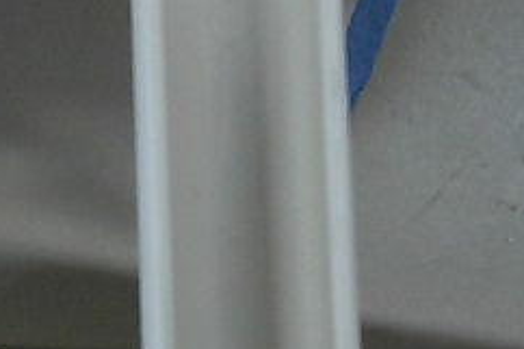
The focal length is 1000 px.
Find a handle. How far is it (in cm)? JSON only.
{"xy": [252, 315], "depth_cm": 14.6}
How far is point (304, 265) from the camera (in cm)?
14.6
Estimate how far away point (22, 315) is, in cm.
28.0
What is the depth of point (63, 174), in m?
0.268
